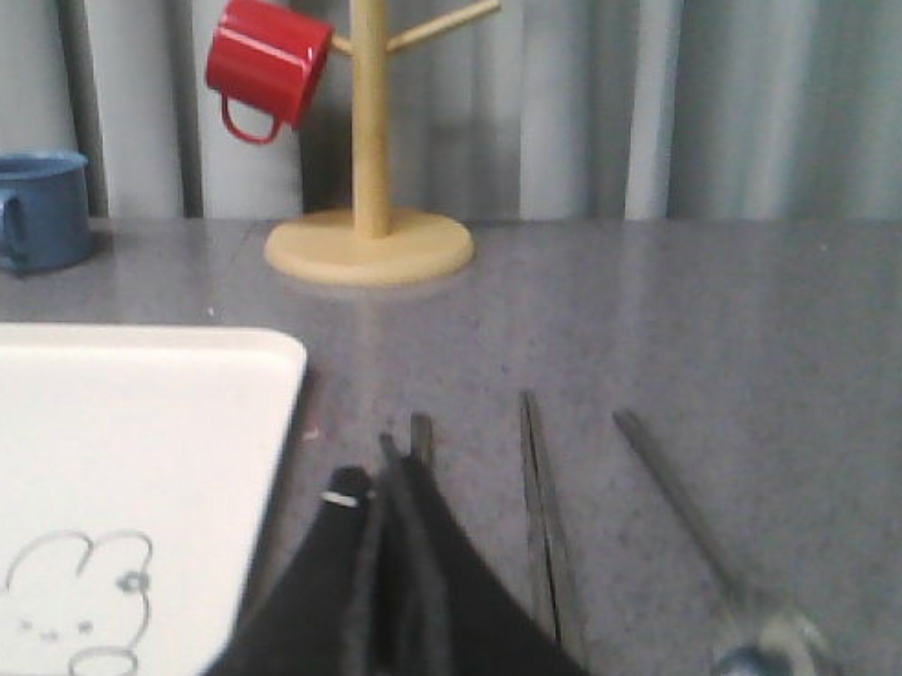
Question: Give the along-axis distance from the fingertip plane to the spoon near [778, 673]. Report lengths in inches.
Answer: around 4.4 in

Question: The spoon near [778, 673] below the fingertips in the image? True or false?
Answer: true

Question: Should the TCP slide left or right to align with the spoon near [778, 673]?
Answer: right

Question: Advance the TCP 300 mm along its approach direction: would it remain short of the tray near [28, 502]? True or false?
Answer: false

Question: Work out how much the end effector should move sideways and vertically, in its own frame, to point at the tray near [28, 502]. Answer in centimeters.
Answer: left 13.6 cm, down 13.2 cm

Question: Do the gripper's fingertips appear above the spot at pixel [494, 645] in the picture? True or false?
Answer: true

